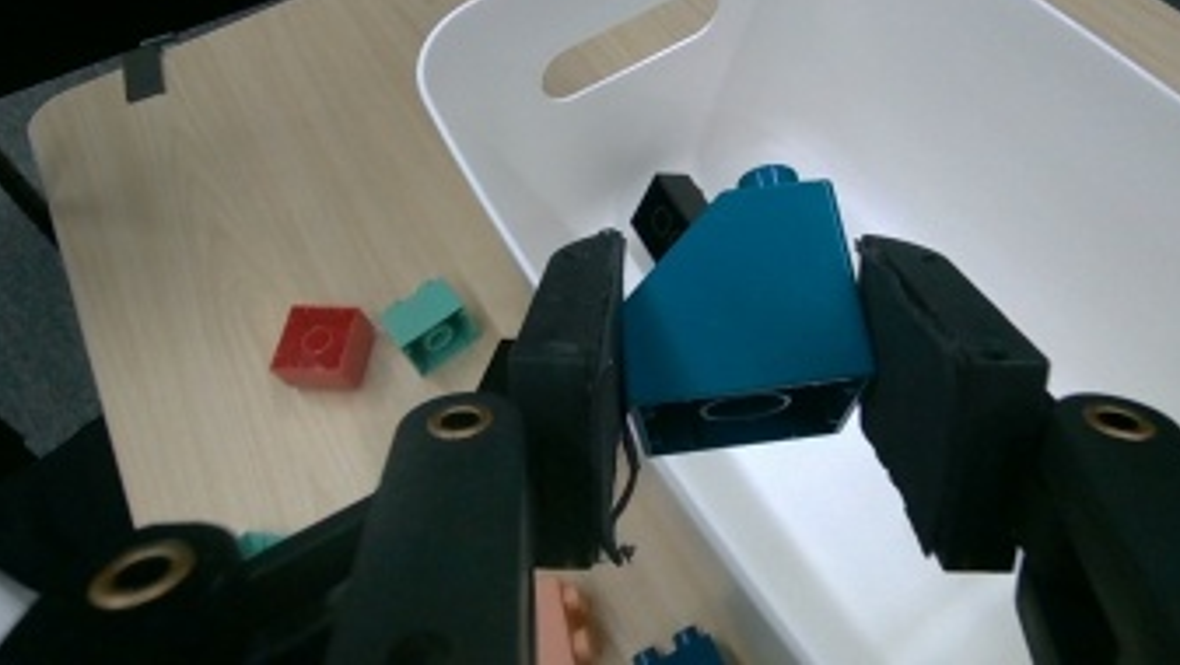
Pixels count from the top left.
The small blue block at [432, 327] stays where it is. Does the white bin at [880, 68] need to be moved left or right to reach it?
Left
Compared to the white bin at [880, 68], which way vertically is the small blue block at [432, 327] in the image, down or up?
Down
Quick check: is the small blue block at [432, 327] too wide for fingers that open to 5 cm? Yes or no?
No
